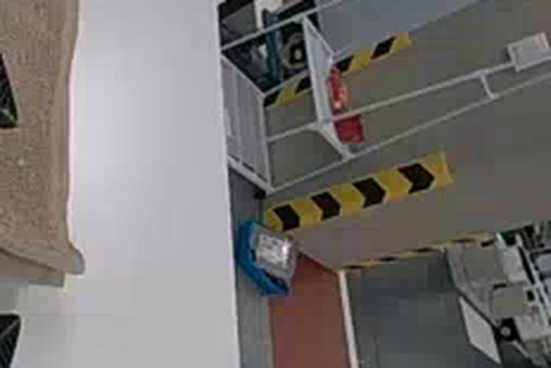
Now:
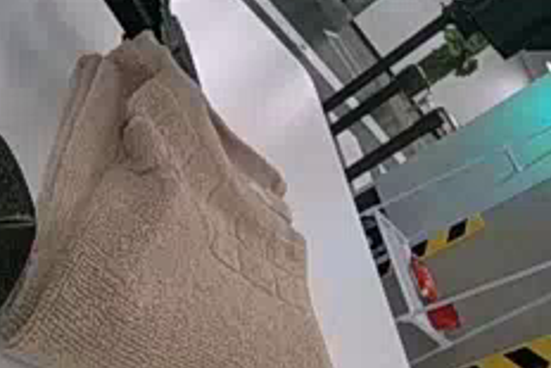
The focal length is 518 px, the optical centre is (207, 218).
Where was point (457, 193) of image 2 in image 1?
[391, 7]
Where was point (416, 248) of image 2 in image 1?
[341, 63]
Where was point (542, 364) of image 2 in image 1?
[428, 179]
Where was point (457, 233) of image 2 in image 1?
[382, 51]
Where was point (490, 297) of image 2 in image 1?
[397, 115]
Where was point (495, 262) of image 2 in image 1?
[410, 81]
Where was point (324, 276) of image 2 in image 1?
out of view
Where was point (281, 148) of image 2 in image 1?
out of view
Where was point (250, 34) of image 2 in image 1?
out of view
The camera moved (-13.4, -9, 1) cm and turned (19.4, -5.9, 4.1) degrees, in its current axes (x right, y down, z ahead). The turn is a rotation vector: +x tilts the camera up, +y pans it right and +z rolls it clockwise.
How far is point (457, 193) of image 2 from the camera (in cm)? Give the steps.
Match in image 1: (391, 7)
Lens distortion: small
Without the rotation = (391, 7) rotated by (-19.4, 5.9, -4.1) degrees = (427, 175)
Shift in x = 427 - 457 = -30 px
Pixels from centre = 427 - 207 = 220 px
Depth = (focal length · move right - pixels from centre · move ahead) / shift = (518 · (-13.4) - 220 · 1) / (-30) = (-6941.2 - 220) / (-30) = -7161.2 / (-30) = 238.7 cm
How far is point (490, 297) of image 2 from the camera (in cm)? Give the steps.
Match in image 1: (397, 115)
Lens distortion: small
Without the rotation = (397, 115) rotated by (-19.4, 5.9, -4.1) degrees = (455, 276)
Shift in x = 455 - 490 = -35 px
Pixels from centre = 455 - 207 = 248 px
Depth = (focal length · move right - pixels from centre · move ahead) / shift = (518 · (-13.4) - 248 · 1) / (-35) = (-6941.2 - 248) / (-35) = -7189.2 / (-35) = 205.4 cm
